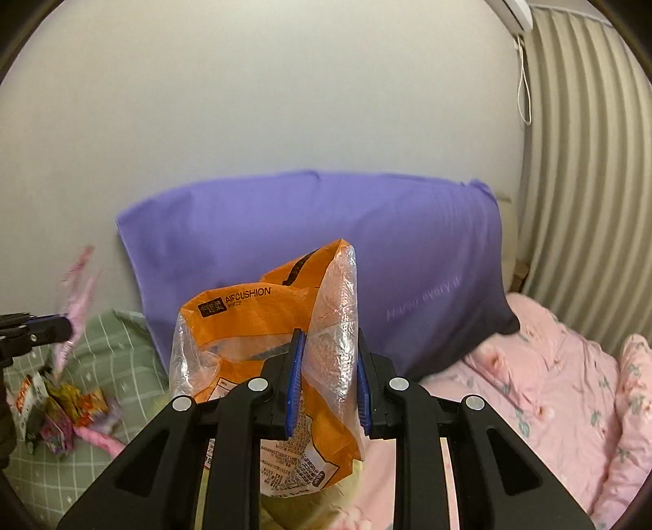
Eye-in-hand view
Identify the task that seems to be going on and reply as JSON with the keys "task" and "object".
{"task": "gripping or picking up a package", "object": "orange and clear plastic bag"}

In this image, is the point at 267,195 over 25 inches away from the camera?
no

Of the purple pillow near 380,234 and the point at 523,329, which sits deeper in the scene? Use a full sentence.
Looking at the purple pillow near 380,234 and the point at 523,329, the one further back is the point at 523,329.

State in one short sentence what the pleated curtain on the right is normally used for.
It is used to block light and give privacy.

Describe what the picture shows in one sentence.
A black two-jawed gripper is at an orange and clear plastic package in front of a purple cushion, with pink floral bedding on the right and colorful wrappers on a green checked fabric on the left.

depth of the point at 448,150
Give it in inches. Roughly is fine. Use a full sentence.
As far as I can tell, the point at 448,150 is 27 inches from the camera.

